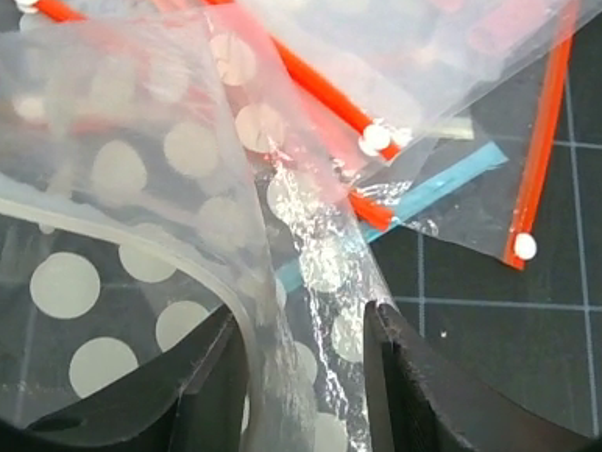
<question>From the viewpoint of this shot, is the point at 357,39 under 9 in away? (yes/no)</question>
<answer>no</answer>
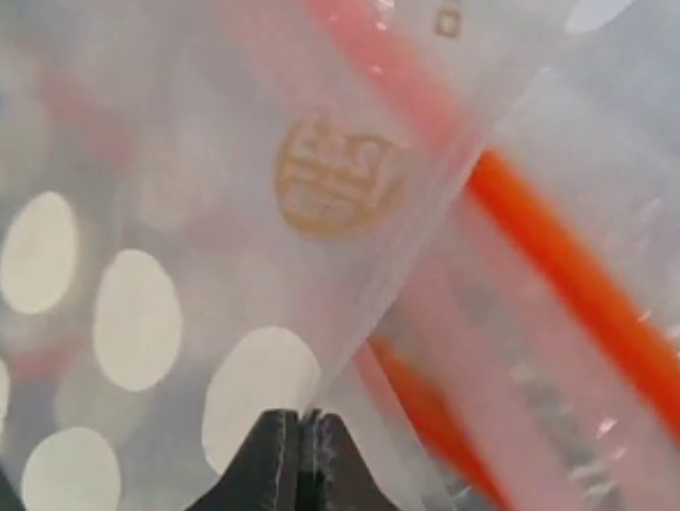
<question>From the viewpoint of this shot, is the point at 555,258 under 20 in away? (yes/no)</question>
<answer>yes</answer>
